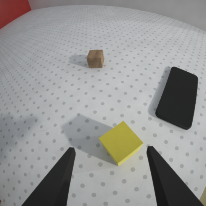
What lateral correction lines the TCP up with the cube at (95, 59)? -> Estimate: 3.2 cm left.
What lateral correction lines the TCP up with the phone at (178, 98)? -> Estimate: 12.6 cm right.
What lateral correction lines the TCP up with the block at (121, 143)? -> Estimate: 1.2 cm right.
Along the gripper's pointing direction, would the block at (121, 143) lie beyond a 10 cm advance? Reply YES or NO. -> NO
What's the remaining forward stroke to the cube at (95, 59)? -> Still 21.2 cm.
